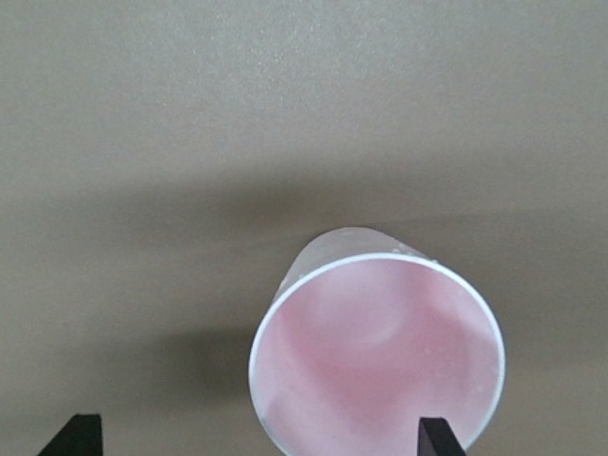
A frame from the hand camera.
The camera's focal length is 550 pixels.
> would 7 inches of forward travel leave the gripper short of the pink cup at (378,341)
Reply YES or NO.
NO
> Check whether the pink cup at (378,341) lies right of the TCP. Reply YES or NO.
YES
